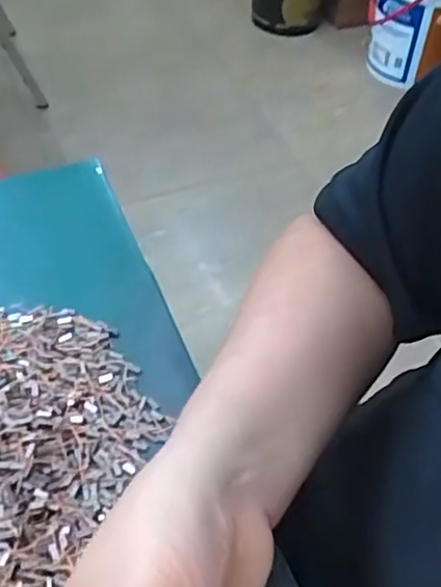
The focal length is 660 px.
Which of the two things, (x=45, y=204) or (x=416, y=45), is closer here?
(x=45, y=204)

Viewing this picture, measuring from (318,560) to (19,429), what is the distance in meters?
0.16

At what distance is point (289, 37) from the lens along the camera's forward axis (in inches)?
74.10

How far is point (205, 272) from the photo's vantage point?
143.3 cm

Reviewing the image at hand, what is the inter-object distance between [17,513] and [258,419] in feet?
0.43

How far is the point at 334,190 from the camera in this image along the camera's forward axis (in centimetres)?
36.7

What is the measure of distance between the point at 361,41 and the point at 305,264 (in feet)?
5.89

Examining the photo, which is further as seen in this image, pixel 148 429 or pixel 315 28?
pixel 315 28

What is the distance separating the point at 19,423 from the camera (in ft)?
1.10

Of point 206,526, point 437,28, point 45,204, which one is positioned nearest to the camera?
point 206,526

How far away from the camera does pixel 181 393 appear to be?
1.193ft

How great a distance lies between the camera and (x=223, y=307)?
1391mm

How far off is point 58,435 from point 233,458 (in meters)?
0.13

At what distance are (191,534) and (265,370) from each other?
0.281ft

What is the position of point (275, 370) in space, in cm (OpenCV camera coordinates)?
(2.3, 3.3, 28.1)

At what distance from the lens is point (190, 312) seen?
136.4 centimetres

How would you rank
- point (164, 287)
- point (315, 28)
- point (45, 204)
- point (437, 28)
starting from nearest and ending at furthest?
1. point (45, 204)
2. point (164, 287)
3. point (437, 28)
4. point (315, 28)

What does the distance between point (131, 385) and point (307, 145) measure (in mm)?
1338

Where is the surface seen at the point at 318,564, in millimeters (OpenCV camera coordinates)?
(49, 134, 321)

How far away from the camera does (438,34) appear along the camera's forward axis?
1.69 meters

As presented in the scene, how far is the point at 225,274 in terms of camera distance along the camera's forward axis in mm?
1440

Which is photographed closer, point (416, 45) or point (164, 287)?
point (164, 287)

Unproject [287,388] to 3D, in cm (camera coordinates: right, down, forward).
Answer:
(2.9, 4.1, 28.1)
